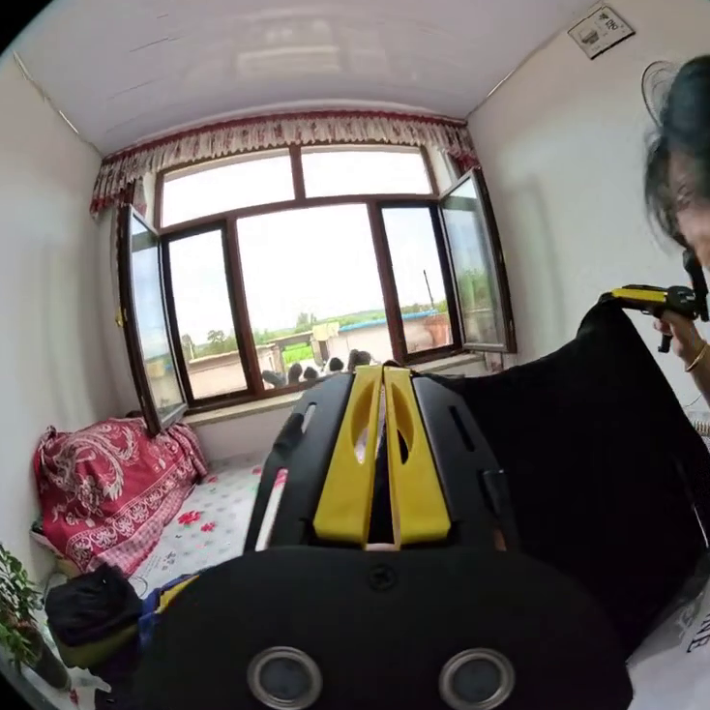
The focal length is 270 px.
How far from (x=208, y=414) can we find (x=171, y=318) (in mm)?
799

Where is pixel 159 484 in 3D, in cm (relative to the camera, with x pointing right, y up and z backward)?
(-115.9, -71.9, -124.9)

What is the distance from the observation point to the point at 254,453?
1.929 m

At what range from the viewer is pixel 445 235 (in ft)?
7.608

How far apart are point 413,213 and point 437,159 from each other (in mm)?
590

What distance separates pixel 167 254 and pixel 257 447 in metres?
1.675

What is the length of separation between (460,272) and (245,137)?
2.091m

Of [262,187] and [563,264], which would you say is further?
[262,187]

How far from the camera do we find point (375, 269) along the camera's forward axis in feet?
7.364

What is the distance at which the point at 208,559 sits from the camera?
0.894m

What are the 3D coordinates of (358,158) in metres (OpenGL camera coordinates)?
(-0.019, 1.736, -2.054)

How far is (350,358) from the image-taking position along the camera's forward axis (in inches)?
90.76

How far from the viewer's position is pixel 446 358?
2389 mm

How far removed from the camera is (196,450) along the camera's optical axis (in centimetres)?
171.1

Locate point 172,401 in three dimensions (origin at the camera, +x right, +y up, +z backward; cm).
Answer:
(-135.0, -32.6, -175.3)

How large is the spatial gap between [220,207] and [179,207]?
37.6 centimetres

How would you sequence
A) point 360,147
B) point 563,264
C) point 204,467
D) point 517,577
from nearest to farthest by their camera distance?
1. point 517,577
2. point 563,264
3. point 204,467
4. point 360,147

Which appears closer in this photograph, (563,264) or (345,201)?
(563,264)

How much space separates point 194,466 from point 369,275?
1993mm

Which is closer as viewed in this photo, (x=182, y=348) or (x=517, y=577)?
(x=517, y=577)

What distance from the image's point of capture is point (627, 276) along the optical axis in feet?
3.222

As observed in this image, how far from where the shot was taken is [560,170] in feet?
3.846

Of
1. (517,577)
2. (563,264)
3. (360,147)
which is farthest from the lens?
(360,147)
